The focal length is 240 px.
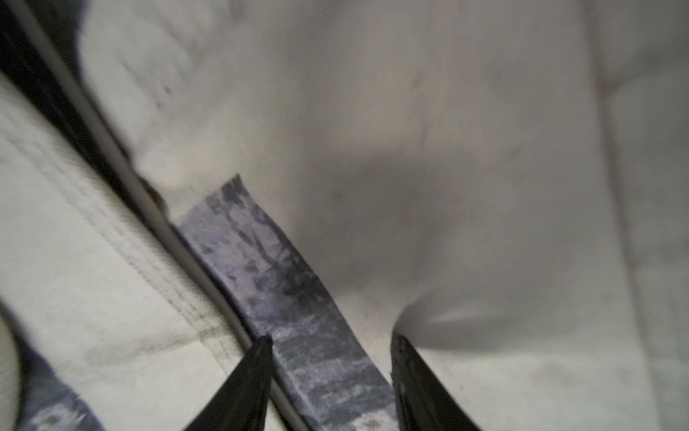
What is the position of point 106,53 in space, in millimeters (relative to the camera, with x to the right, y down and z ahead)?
(-74, -48, 78)

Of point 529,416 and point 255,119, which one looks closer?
point 255,119

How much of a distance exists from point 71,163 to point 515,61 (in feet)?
0.491

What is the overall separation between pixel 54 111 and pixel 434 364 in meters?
0.174

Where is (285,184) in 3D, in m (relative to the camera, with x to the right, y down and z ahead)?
(-0.018, -0.009, 0.089)

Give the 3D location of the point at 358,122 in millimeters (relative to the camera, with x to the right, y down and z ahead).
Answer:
(8, -27, 78)

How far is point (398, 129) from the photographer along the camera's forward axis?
0.077 meters

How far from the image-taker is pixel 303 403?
0.126 meters

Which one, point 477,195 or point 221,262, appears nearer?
point 477,195

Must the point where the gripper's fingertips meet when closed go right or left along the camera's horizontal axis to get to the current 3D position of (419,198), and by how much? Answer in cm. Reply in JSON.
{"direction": "right", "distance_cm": 2.9}

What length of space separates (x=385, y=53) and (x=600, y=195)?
0.255 feet

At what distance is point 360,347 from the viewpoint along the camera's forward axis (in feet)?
0.359

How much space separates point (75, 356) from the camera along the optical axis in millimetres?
125

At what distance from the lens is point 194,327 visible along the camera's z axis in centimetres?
11.0

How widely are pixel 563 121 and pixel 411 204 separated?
0.155 feet

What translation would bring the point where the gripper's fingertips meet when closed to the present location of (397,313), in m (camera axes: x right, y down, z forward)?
(0.026, -0.011, 0.005)

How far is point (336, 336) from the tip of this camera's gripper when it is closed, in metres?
0.015

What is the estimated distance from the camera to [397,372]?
87mm

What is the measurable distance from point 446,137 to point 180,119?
3.51 inches

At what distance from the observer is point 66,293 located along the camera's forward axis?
111 millimetres

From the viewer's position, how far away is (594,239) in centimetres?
7.9

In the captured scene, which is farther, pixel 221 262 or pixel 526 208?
pixel 221 262

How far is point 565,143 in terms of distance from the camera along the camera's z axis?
71 millimetres

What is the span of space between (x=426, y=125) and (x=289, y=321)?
0.310 feet

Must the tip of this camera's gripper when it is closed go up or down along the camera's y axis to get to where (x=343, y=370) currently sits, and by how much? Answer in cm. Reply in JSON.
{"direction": "down", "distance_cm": 2.0}
